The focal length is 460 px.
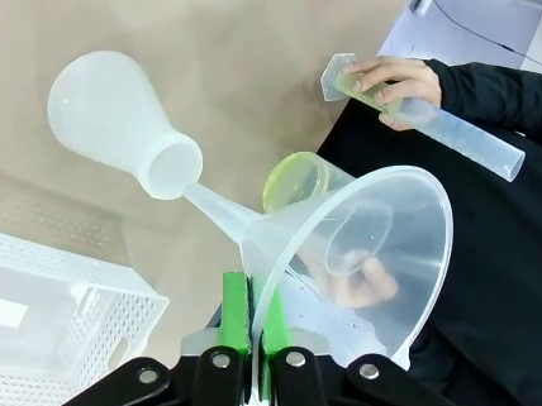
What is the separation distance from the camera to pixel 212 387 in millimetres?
94

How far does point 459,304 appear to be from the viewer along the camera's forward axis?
0.552 metres

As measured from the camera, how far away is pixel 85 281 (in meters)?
0.414

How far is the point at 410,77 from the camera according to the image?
52.2 centimetres

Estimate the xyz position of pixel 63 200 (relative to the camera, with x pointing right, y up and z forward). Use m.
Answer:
(-0.212, 0.002, 0.439)

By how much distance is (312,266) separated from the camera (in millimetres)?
189

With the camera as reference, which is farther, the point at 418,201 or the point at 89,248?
the point at 89,248

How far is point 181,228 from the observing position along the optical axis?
21.94 inches

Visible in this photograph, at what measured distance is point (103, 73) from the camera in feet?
1.214

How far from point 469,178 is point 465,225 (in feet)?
0.198

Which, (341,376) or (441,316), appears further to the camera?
(441,316)

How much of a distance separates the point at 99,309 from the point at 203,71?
31.5 centimetres

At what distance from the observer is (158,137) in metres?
0.295

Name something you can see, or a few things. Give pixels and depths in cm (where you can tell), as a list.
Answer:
- clear funnel (360, 246)
- frosted conical flask (113, 113): 32.5 cm
- tall measuring cylinder (438, 120): 48.6 cm
- clear beaker (300, 180)

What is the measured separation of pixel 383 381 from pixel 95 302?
1.636 feet

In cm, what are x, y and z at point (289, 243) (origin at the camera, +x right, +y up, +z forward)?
(0.5, -1.1, 12.9)

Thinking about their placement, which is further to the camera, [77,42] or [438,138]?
[438,138]

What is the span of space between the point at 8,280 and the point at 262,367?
427 millimetres
